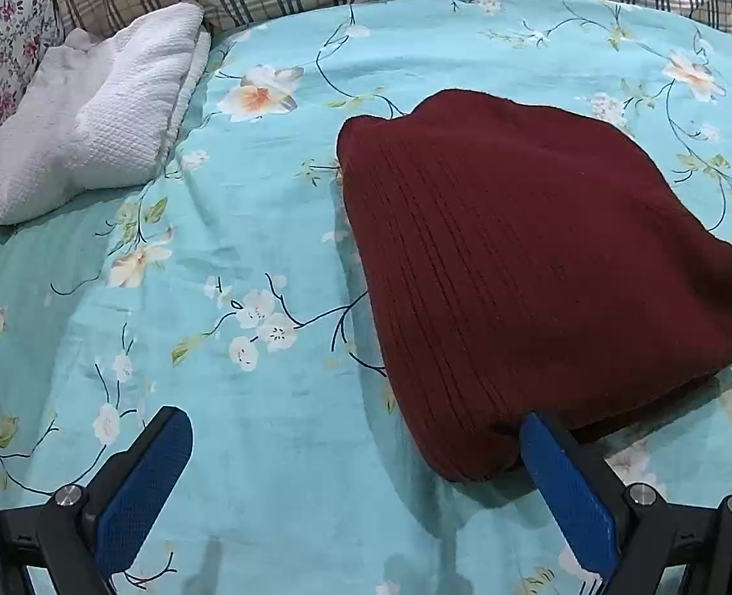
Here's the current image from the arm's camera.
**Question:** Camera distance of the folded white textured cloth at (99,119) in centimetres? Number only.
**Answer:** 32.4

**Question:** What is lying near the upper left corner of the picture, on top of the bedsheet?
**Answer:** A folded, textured cloth

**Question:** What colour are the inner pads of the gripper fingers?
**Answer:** Blue

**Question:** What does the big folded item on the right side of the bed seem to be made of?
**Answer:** It seems to be made of a soft knitted fabric.

